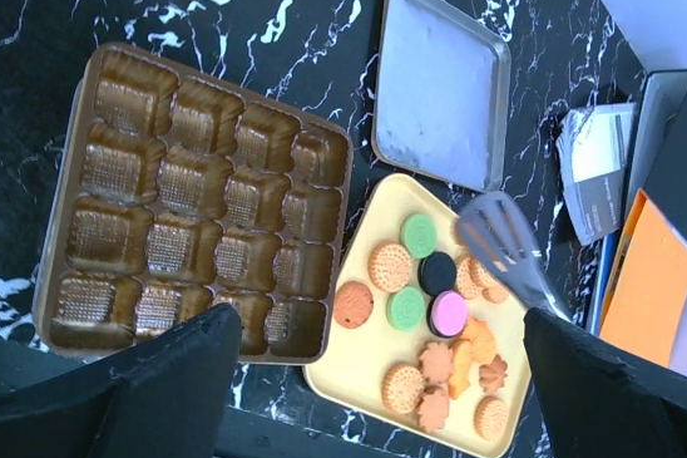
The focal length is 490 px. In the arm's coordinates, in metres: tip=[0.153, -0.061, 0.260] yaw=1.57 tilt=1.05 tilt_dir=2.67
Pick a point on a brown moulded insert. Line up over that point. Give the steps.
Brown moulded insert: pixel (108, 232)
Going straight down, the gripper lands at: (172, 289)
Error right in the picture: about -0.040 m
Error up in the picture: about 0.038 m
Picture right, in the arm's axes = (cos(yaw), sin(yaw)) = (cos(1.57), sin(1.57)) = (0.001, 1.000)
Picture up, in the arm's axes = (-sin(yaw), cos(yaw)) = (-1.000, 0.001)
Move = error right * picture right + error up * picture up = -0.040 * (0.001, 1.000) + 0.038 * (-1.000, 0.001) = (-0.038, -0.040) m
Target = tip + move = (0.153, -0.061) + (-0.038, -0.040) = (0.115, -0.101) m
Length of the move = sqrt((-0.038)^2 + (-0.040)^2) = 0.055 m
Already lined up (within 0.02 m)? 0.055 >= 0.02, so no
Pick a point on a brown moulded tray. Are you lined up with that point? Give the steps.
Brown moulded tray: pixel (203, 191)
Going straight down, the gripper lands at: (172, 289)
Error right in the picture: about 0.020 m
Error up in the picture: about 0.071 m
Picture right, in the arm's axes = (cos(yaw), sin(yaw)) = (cos(1.57), sin(1.57)) = (0.001, 1.000)
Picture up, in the arm's axes = (-sin(yaw), cos(yaw)) = (-1.000, 0.001)
Move = error right * picture right + error up * picture up = 0.020 * (0.001, 1.000) + 0.071 * (-1.000, 0.001) = (-0.071, 0.020) m
Target = tip + move = (0.153, -0.061) + (-0.071, 0.020) = (0.082, -0.041) m
Length of the move = sqrt((-0.071)^2 + 0.020^2) = 0.074 m
Lined up (within 0.02 m)? 0.074 >= 0.02, so no
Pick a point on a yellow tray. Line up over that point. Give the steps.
Yellow tray: pixel (356, 360)
Going straight down, the gripper lands at: (172, 289)
Error right in the picture: about 0.164 m
Error up in the picture: about -0.069 m
Picture right, in the arm's axes = (cos(yaw), sin(yaw)) = (cos(1.57), sin(1.57)) = (0.001, 1.000)
Picture up, in the arm's axes = (-sin(yaw), cos(yaw)) = (-1.000, 0.001)
Move = error right * picture right + error up * picture up = 0.164 * (0.001, 1.000) + (-0.069) * (-1.000, 0.001) = (0.069, 0.164) m
Target = tip + move = (0.153, -0.061) + (0.069, 0.164) = (0.222, 0.103) m
Length of the move = sqrt(0.069^2 + 0.164^2) = 0.178 m
Already lined up (within 0.02 m)? 0.178 >= 0.02, so no
